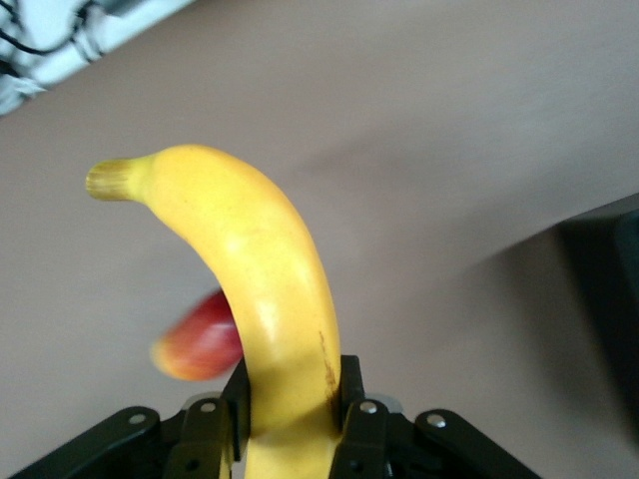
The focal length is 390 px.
nearer to lens (the spot at (389, 459) / the spot at (394, 78)):
The spot at (389, 459).
closest between the banana at (249, 269) and the spot at (524, 81):
The banana at (249, 269).
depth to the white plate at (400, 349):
White plate not visible.
